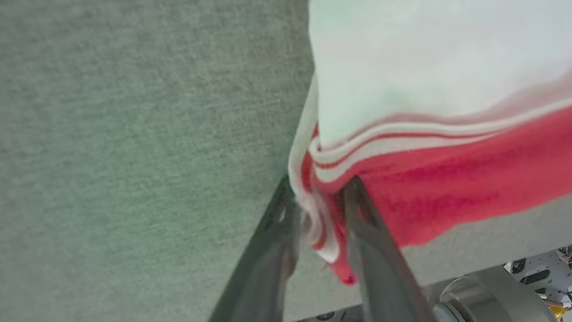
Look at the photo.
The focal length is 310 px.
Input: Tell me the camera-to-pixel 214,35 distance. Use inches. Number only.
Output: 3.1
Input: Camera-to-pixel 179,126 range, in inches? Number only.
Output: 3.6
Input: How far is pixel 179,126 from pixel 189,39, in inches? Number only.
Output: 1.0
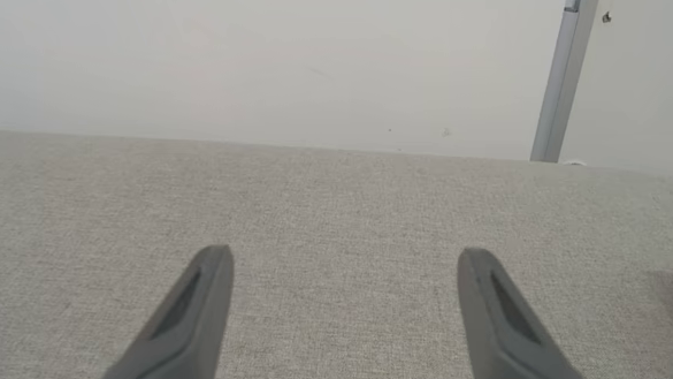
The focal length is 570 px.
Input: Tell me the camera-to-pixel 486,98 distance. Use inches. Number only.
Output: 24.8
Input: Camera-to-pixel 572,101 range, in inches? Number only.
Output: 27.0
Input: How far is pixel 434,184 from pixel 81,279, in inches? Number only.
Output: 9.5
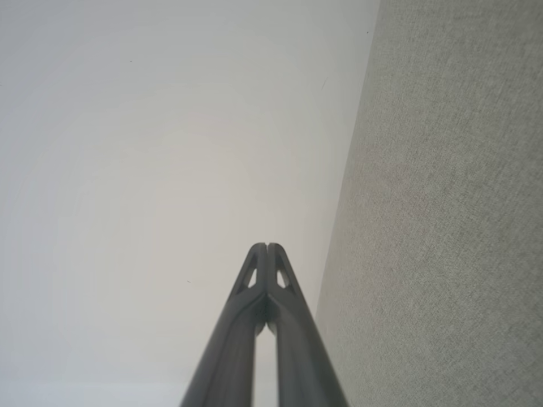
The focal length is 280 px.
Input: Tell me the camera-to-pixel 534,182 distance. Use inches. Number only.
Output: 5.0
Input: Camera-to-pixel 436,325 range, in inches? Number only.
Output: 7.7
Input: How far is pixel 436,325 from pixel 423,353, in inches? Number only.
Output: 1.3
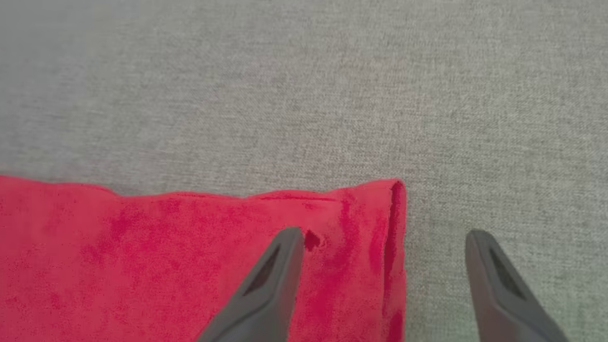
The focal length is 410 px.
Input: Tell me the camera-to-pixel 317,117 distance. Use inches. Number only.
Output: 7.1
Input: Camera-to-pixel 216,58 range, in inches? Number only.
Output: 8.5
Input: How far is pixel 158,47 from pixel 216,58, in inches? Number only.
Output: 1.5
